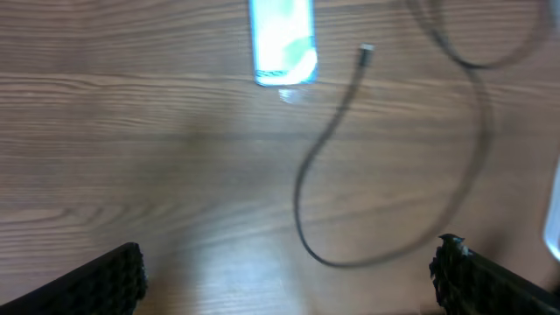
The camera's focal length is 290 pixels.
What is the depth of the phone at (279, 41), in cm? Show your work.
Real size: about 7.8 cm
Edge pixels: (253, 43), (314, 39)
Size in pixels = sqrt((314 - 253)^2 + (43 - 39)^2) = 61 px
Distance = focal length * real size / size in pixels = 290 * 7.8 / 61 = 37.1 cm
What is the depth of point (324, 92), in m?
0.378
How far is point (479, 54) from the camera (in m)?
0.405
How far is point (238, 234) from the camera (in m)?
0.389
